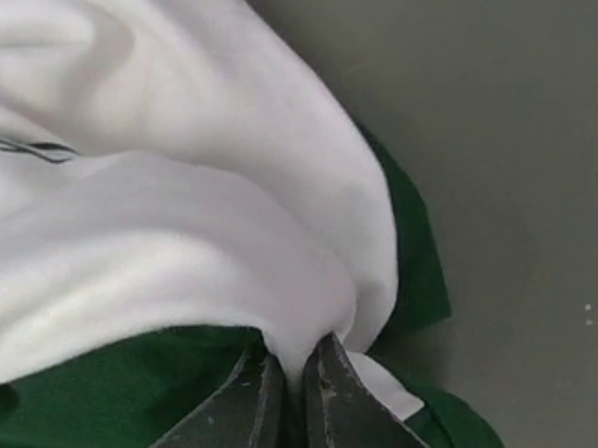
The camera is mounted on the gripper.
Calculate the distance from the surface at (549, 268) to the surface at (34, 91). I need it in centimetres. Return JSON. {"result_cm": 17.0}
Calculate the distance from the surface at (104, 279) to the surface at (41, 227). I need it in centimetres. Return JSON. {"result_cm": 2.2}
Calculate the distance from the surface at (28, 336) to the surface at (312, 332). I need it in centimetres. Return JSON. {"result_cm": 5.9}
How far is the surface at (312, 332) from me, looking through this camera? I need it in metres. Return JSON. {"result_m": 0.135}
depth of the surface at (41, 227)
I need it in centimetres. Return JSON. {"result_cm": 15.8}
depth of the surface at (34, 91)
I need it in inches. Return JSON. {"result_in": 8.0}
